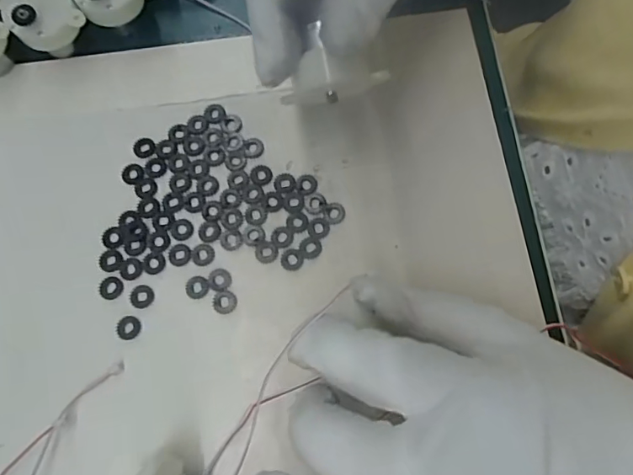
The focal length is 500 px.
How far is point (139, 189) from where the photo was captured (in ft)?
0.814

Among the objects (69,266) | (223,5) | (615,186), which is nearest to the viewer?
(615,186)

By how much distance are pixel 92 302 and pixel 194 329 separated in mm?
50

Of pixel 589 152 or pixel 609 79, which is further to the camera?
pixel 589 152

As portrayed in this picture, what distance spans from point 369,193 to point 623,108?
0.117 metres

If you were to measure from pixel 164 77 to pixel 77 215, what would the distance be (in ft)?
0.273

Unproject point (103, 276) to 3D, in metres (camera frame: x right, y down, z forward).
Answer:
(-0.098, 0.018, 0.238)

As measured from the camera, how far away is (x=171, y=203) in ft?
0.806

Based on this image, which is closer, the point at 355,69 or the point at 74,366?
the point at 355,69

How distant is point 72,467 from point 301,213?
14.6cm

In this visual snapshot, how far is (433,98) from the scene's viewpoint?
0.828 ft

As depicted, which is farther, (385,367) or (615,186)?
(615,186)

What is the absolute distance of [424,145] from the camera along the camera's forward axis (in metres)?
0.249

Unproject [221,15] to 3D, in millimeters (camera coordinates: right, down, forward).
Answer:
(-51, -120, 274)

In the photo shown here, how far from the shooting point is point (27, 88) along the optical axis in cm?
26.6

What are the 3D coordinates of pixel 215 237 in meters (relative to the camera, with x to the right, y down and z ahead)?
(-0.048, 0.000, 0.240)

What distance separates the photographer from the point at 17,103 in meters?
0.264

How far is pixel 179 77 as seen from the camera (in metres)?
0.265

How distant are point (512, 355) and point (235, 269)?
12.8cm

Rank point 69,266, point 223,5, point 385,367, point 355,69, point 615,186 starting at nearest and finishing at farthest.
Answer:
point 385,367
point 355,69
point 615,186
point 69,266
point 223,5

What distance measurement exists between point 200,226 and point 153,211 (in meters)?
0.024

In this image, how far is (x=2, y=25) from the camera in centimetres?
24.7

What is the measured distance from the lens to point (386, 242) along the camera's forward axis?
0.233m
